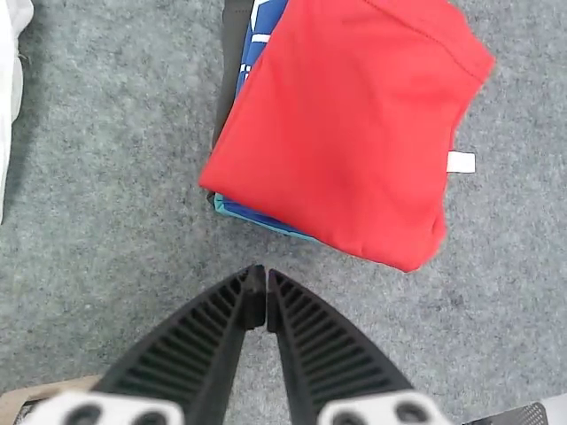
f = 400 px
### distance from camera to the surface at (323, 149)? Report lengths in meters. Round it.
0.24 m.

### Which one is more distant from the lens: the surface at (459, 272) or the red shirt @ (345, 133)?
The surface at (459, 272).

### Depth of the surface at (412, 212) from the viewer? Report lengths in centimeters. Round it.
24 cm.

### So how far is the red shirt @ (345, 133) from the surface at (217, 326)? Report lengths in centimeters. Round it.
17 cm.

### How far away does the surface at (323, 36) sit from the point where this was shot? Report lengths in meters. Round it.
0.25 m.

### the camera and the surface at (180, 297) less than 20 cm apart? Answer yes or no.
No.

